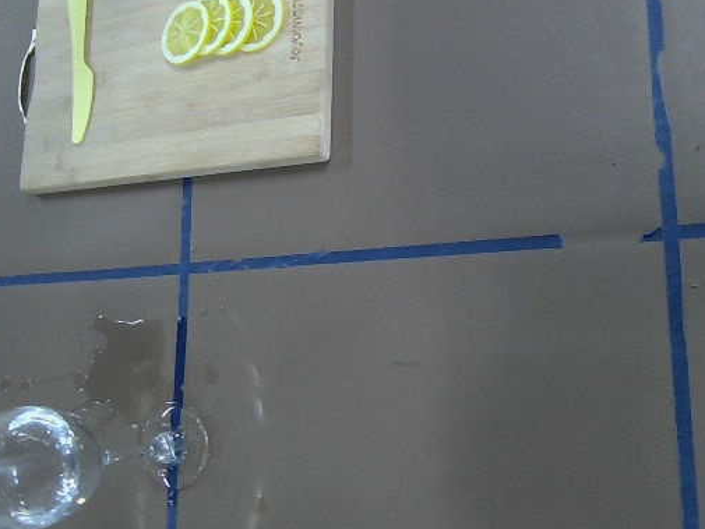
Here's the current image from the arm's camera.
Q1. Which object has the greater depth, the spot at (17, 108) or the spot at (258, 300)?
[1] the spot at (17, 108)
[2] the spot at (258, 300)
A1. 1

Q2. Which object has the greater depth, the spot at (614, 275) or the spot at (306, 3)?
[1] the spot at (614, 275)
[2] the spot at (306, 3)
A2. 2

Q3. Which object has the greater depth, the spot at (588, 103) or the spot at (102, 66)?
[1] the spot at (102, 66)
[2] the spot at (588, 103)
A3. 1

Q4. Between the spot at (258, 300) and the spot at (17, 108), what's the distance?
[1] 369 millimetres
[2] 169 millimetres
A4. 1

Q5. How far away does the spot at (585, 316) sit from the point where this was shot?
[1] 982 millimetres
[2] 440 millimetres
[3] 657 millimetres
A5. 2

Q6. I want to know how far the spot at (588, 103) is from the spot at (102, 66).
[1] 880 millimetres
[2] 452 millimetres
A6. 2

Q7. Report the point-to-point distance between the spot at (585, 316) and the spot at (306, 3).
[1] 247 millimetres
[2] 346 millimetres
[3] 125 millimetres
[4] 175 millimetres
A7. 2

